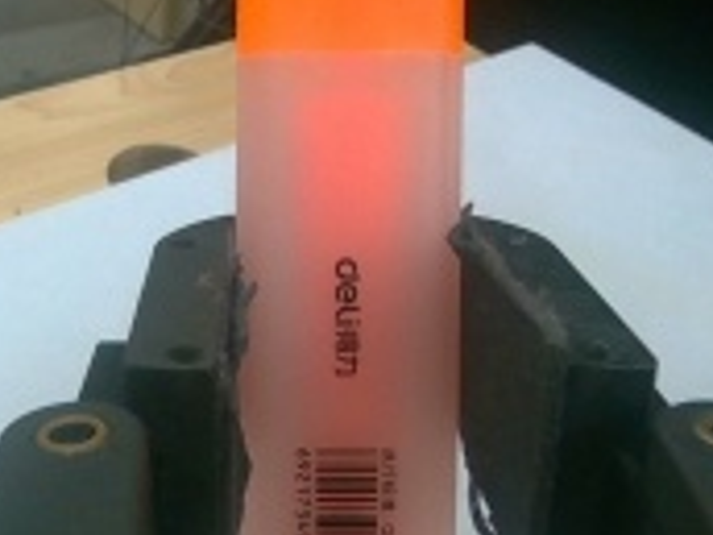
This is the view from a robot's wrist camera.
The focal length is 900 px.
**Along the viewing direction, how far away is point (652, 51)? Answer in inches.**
38.6 inches

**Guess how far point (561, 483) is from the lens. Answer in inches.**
3.2 inches

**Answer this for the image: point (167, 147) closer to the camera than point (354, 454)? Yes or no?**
no

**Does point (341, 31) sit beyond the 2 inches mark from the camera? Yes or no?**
yes

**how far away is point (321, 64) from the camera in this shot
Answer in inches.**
3.7 inches

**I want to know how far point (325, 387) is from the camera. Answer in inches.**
3.7 inches

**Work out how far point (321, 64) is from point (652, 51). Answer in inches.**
37.9 inches

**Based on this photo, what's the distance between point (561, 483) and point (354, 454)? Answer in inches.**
0.9 inches

